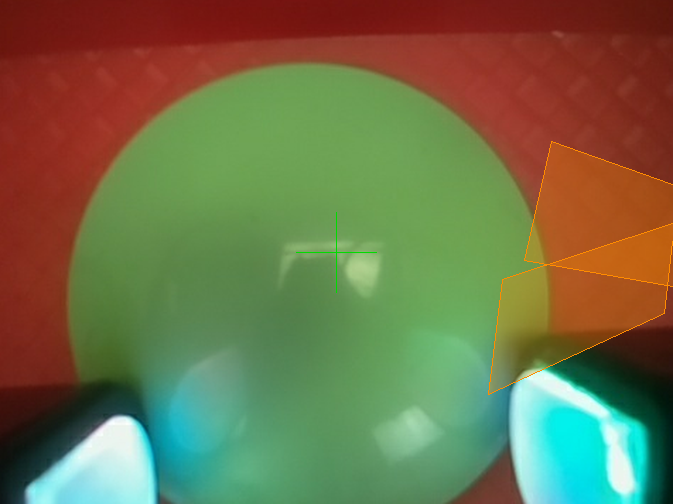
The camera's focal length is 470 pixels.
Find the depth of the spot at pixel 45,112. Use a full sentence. The distance from the camera to the spot at pixel 45,112 is 3.9 in.
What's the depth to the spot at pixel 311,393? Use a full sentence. The camera is separated from the spot at pixel 311,393 by 3.5 in.
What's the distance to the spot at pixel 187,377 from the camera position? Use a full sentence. The camera sees the spot at pixel 187,377 at a depth of 3.4 in.
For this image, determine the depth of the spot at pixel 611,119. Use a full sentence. Relative to the camera, the spot at pixel 611,119 sits at a depth of 4.0 in.
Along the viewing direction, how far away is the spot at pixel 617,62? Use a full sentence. In this image, the depth of the spot at pixel 617,62 is roughly 4.1 in.
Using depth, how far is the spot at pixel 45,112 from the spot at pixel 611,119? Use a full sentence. Measured point to point, the spot at pixel 45,112 and the spot at pixel 611,119 are 5.0 in apart.
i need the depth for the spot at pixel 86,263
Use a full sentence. Seen from the camera, the spot at pixel 86,263 lies at a depth of 3.5 in.
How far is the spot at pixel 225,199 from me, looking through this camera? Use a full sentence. The spot at pixel 225,199 has a depth from the camera of 3.5 in.
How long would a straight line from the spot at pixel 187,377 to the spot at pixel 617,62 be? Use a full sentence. The Euclidean distance from the spot at pixel 187,377 to the spot at pixel 617,62 measures 4.6 in.
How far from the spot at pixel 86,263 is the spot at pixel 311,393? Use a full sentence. A string stretched from the spot at pixel 311,393 to the spot at pixel 86,263 would measure 2.0 in.
